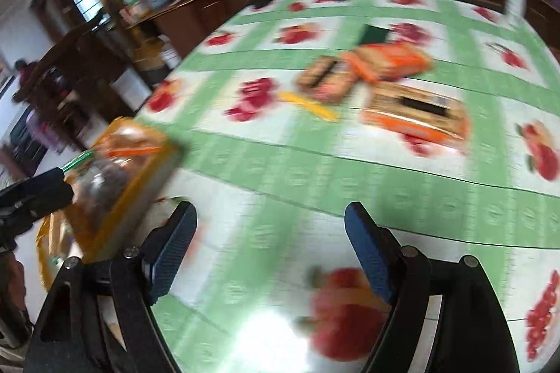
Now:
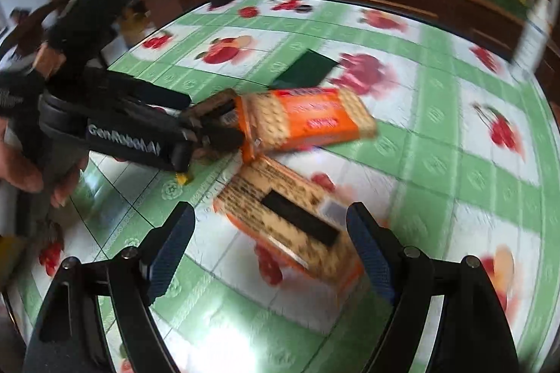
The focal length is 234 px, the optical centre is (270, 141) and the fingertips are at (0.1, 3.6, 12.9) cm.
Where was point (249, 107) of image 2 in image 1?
[359, 56]
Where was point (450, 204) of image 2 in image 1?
[494, 97]
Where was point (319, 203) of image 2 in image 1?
[427, 97]
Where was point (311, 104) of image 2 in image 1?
[396, 49]
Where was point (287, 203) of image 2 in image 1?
[413, 101]
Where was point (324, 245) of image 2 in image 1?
[442, 117]
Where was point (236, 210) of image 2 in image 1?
[387, 111]
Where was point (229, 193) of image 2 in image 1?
[376, 104]
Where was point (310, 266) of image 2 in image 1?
[441, 129]
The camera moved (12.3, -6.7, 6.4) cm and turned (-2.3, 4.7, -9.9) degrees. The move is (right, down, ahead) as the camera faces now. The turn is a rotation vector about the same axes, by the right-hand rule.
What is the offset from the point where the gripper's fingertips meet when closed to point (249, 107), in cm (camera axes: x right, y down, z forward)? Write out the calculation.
Same point in image 1: (359, 56)
Lens distortion: too large to triangulate
Depth by eye ≈ 19.3 cm
Right of the camera = (x - centre x) × depth / focal length = (249 - 270) × 19.3 / 234 = -1.7 cm
Down from the camera = (y - centre y) × depth / focal length = (107 - 141) × 19.3 / 234 = -2.8 cm
From the fingertips = (right, down, depth) - fingertips = (-1.7, -2.8, 19.3) - (0.1, 3.6, 12.9) = (-1.8, -6.4, 6.4) cm
Between the fingers? no
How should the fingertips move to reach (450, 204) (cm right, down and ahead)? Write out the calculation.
Same point in image 1: (494, 97)
Lens distortion: too large to triangulate
Depth by eye ≈ 14.7 cm
Right of the camera ≈ 15.0 cm
Down from the camera ≈ 5.3 cm
From the fingertips = (right, down, depth) - fingertips = (15.0, 5.3, 14.7) - (0.1, 3.6, 12.9) = (14.9, 1.7, 1.8) cm
Between the fingers? no
